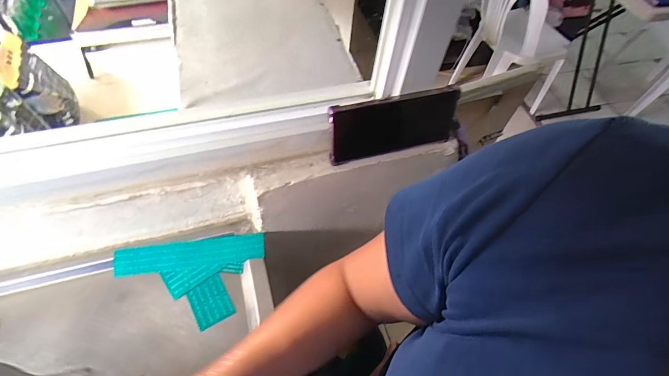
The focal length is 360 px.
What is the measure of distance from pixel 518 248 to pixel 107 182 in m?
0.428

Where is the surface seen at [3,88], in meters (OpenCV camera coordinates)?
(-1.237, -0.372, 1.332)

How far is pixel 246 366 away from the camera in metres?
0.357

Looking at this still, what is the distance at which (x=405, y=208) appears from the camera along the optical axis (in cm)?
27.3

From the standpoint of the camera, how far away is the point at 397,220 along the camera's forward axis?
278 millimetres

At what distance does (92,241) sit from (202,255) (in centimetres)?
14.2

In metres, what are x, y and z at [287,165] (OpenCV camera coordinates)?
(-0.060, -0.029, 0.462)

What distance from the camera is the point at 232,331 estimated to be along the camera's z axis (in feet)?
1.518

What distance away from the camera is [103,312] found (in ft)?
1.523

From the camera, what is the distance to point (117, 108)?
183.9cm

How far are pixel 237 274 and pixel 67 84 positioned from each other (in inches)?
68.15

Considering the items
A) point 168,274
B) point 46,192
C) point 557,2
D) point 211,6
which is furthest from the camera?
point 557,2

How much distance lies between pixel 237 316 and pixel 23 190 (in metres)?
0.283

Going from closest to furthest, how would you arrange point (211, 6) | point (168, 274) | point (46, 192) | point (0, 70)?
1. point (46, 192)
2. point (168, 274)
3. point (211, 6)
4. point (0, 70)

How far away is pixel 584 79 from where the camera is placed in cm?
212.7

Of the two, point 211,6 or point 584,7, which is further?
point 584,7

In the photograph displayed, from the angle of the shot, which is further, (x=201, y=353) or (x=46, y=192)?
(x=201, y=353)

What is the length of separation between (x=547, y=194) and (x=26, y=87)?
1.888m

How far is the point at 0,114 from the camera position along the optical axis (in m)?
1.290

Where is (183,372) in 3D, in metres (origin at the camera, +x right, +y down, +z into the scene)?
(-0.185, 0.226, 0.435)

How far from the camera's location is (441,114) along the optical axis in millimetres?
462

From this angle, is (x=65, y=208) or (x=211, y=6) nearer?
(x=65, y=208)

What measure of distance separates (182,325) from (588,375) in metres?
0.446
